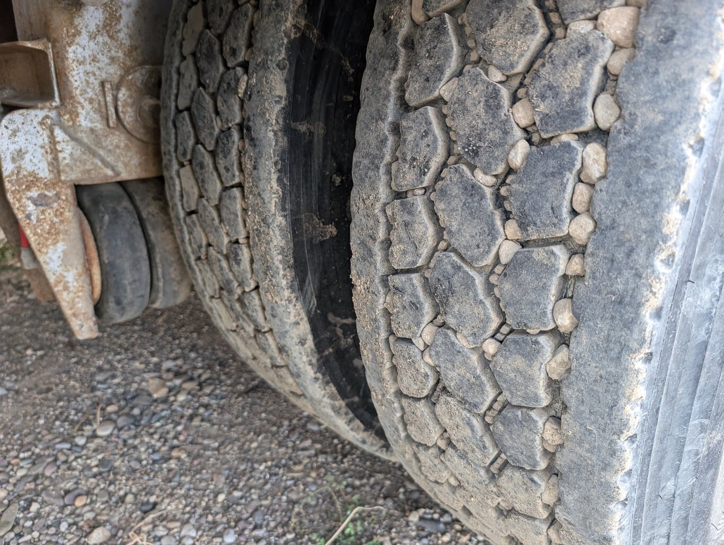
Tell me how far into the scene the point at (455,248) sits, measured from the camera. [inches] 19.8 in
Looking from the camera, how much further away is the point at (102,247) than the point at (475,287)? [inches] 7.2 in
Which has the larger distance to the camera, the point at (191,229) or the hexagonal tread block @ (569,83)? the point at (191,229)
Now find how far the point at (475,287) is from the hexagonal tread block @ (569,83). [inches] 4.6 in
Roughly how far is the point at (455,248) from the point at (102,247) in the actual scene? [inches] 11.9 in
